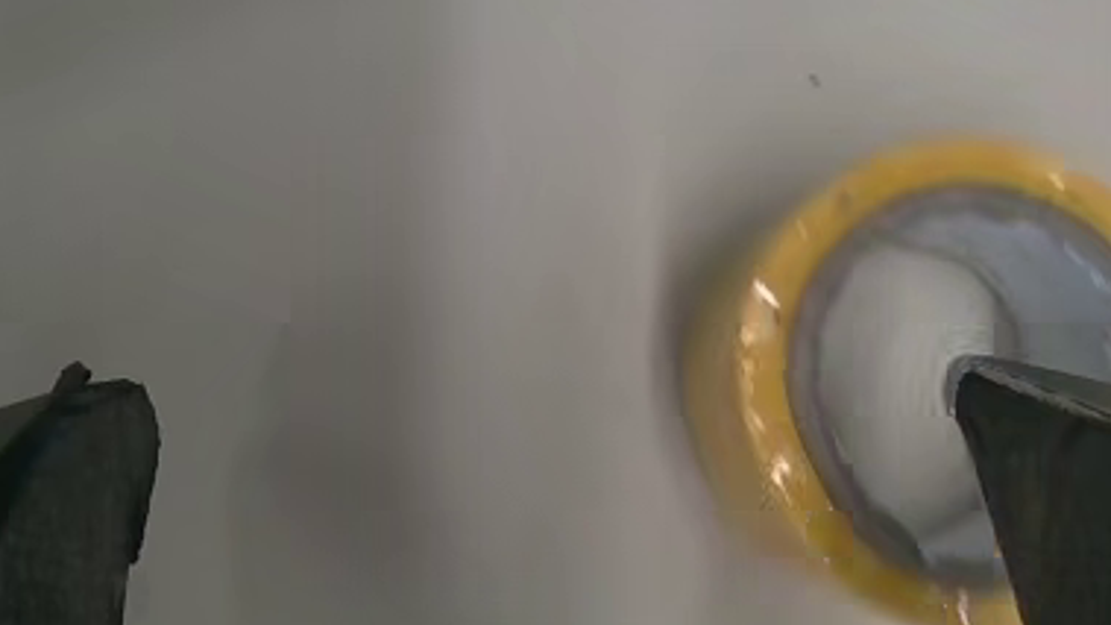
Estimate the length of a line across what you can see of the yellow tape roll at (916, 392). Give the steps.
Physical size ≈ 5.1 cm
Edge pixels: (789, 556), (1085, 177)
Size in pixels = √((1085 - 789)² + (556 - 177)²) = 481 px
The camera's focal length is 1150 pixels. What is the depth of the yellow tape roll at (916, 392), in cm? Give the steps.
Depth = focal length · physical size / size in pixels = 1150 · 5.1 / 481 = 12.2 cm
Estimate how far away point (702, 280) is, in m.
0.131
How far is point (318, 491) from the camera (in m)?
0.122
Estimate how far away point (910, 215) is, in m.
0.122
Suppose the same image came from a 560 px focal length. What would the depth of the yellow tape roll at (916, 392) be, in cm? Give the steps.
Depth = focal length · physical size / size in pixels = 560 · 5.1 / 481 = 5.9 cm
